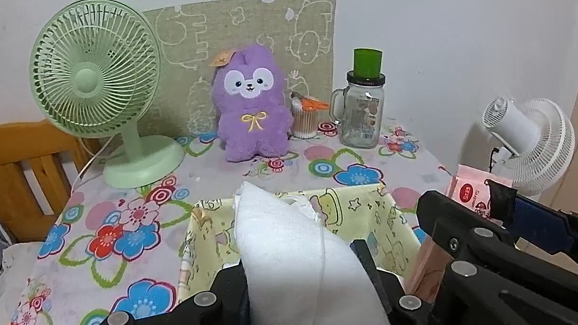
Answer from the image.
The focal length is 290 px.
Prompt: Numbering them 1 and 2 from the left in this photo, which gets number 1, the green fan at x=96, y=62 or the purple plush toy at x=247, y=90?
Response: the green fan

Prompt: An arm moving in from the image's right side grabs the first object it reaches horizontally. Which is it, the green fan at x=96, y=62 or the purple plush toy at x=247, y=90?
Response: the purple plush toy

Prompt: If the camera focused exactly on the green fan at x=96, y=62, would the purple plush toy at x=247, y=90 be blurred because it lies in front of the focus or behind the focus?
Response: behind the focus

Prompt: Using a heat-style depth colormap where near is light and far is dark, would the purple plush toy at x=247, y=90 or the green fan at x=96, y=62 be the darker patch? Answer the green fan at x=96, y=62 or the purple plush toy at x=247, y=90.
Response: the purple plush toy

